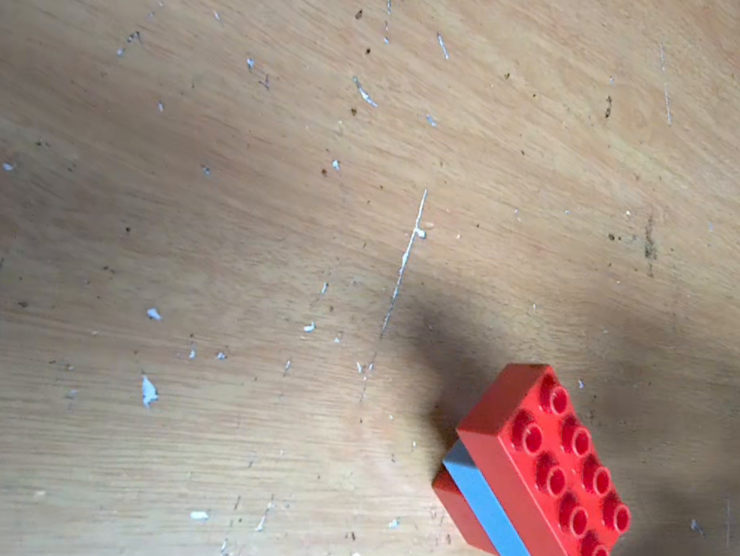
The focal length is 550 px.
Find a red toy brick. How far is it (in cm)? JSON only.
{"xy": [526, 439], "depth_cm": 16.9}
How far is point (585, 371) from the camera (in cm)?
27.8
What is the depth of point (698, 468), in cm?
33.1
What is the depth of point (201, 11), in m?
0.18
